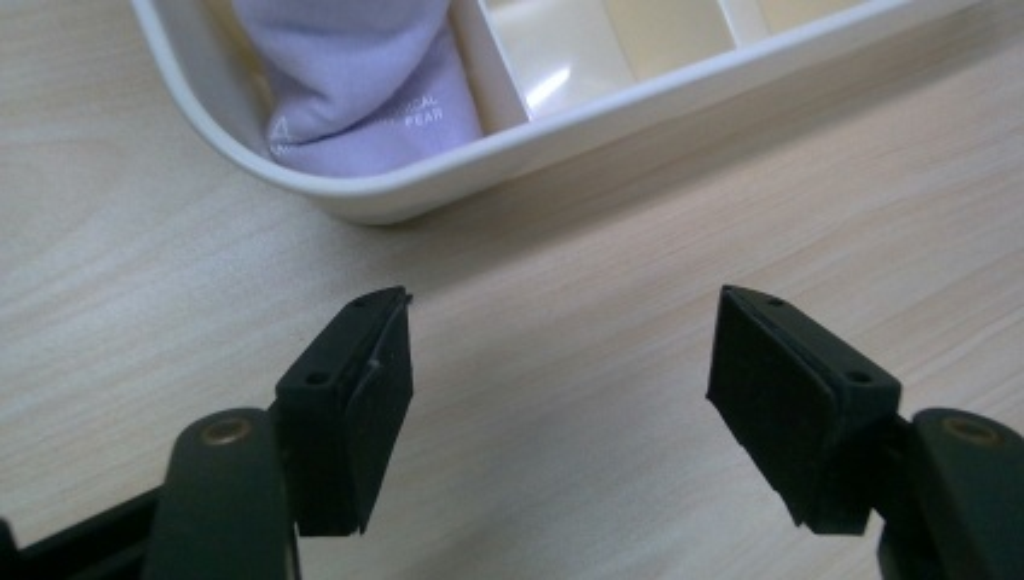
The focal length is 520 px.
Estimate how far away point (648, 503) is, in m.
0.173
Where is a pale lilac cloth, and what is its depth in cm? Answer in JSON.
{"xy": [375, 109], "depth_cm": 12.6}
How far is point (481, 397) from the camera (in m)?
0.161
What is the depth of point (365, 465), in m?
0.074
